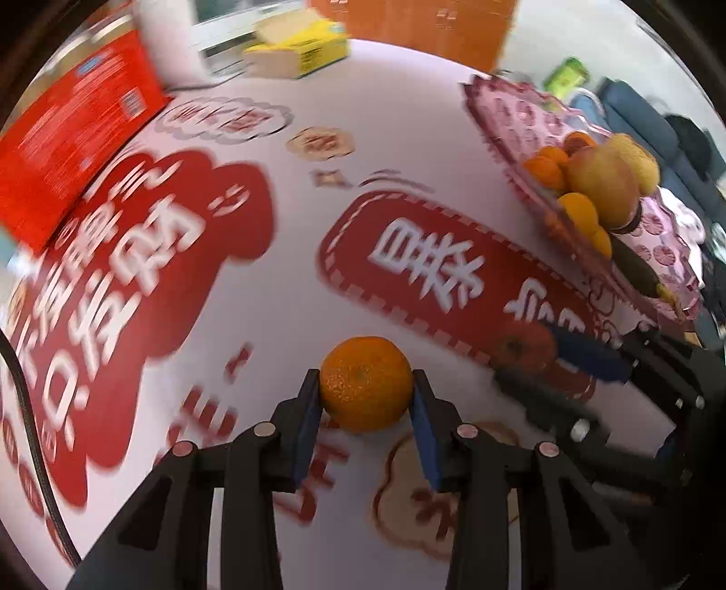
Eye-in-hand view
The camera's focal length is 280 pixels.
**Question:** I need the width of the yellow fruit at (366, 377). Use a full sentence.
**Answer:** To grasp the yellow fruit at (366, 377), the gripper must open about 35 mm.

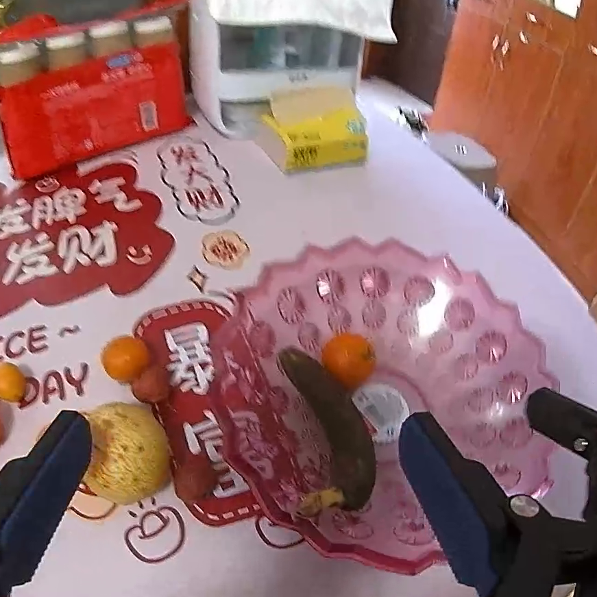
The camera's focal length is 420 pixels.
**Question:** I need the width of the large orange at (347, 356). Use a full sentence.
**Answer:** To grasp the large orange at (347, 356), the gripper must open about 42 mm.

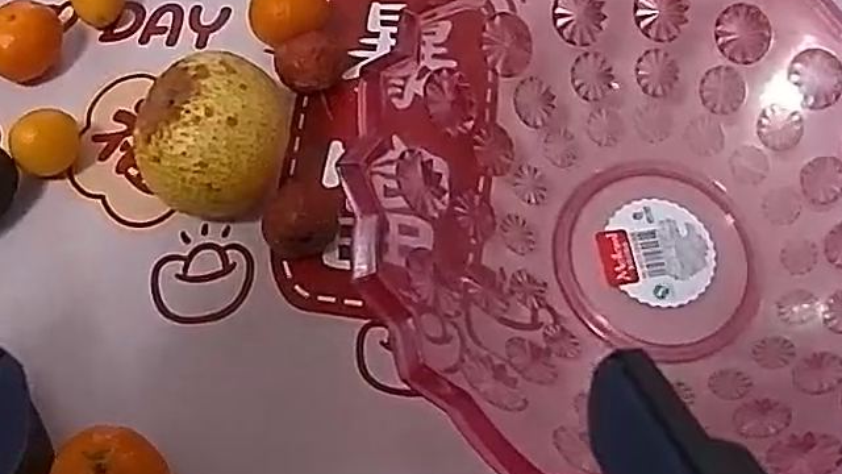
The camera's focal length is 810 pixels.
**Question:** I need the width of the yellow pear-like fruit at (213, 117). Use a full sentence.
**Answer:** To grasp the yellow pear-like fruit at (213, 117), the gripper must open about 64 mm.

